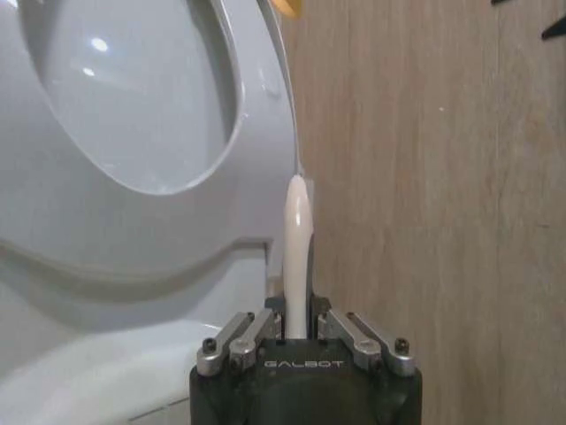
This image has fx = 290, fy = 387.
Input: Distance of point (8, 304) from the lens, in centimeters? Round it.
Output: 23 cm
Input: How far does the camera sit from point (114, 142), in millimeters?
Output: 333 mm
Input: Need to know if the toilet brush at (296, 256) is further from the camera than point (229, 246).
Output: no
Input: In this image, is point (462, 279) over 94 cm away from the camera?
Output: no
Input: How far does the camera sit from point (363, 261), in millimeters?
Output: 662 mm
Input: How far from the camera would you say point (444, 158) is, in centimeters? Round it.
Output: 54 cm
